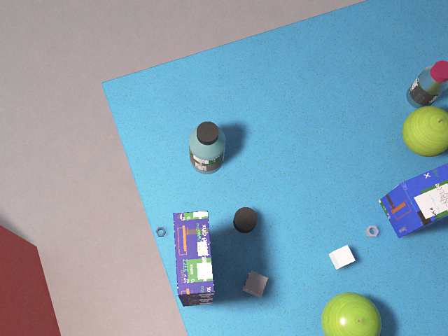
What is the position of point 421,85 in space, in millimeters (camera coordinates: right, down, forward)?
(303, -128, 811)

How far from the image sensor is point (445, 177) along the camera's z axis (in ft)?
2.369

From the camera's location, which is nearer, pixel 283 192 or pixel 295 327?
pixel 295 327

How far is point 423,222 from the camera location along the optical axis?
0.700 metres

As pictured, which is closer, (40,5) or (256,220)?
(256,220)

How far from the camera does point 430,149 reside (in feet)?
2.567

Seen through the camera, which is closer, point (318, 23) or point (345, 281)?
point (345, 281)

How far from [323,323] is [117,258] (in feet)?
3.337

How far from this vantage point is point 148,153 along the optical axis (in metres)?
0.816

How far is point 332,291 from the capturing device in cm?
76.1

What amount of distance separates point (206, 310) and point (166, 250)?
0.338 feet

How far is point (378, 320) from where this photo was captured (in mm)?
690

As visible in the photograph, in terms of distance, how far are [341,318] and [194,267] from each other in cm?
22.8

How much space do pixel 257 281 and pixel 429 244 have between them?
0.269 m

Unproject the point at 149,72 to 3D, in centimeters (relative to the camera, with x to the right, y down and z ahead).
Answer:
(-12.2, -15.6, 86.0)

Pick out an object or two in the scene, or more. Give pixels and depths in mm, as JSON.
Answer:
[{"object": "cap", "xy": [245, 220], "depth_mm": 764}, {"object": "bottle", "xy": [206, 148], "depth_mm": 726}]

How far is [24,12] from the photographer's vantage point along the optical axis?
1.871 meters

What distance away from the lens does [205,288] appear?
0.575 metres
